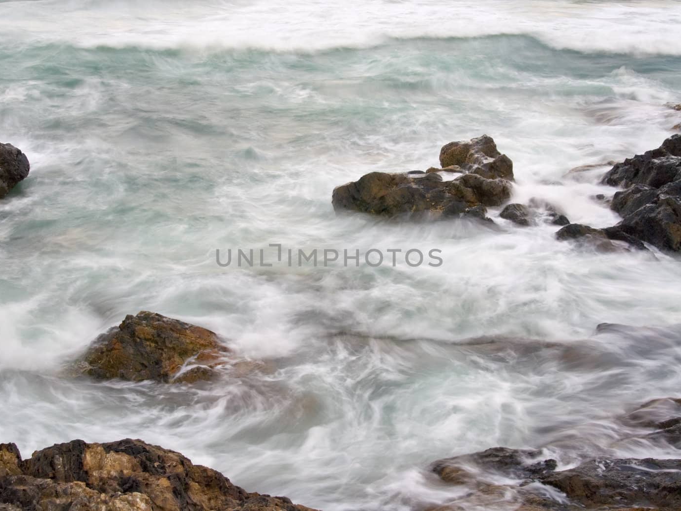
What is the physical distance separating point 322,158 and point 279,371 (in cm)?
586

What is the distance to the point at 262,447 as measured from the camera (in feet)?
16.9

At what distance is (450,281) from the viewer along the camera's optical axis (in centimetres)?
752

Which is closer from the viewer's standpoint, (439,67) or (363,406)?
(363,406)

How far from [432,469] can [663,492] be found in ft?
4.67

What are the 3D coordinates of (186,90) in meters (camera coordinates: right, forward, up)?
(-3.31, 15.12, 3.54)

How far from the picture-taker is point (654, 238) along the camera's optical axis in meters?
7.80

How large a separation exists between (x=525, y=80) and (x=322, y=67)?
478cm

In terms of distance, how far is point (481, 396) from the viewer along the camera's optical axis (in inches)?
221

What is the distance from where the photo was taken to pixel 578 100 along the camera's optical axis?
14.6 metres

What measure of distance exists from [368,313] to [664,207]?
3535 mm

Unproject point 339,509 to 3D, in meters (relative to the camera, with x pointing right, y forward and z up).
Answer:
(-0.01, 4.43, -1.59)

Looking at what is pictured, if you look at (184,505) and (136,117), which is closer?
(184,505)

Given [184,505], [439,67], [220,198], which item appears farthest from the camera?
[439,67]

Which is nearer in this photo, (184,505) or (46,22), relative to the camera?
(184,505)

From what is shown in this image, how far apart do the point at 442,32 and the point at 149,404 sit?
1667 cm

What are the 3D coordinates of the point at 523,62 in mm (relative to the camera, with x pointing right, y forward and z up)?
(4539, 17665, 4785)

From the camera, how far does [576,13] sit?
2343 centimetres

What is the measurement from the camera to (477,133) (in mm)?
12366

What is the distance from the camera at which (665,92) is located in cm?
1495

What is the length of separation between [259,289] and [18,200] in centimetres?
429

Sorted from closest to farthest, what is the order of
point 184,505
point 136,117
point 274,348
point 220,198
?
point 184,505 < point 274,348 < point 220,198 < point 136,117

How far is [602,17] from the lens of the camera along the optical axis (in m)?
22.5
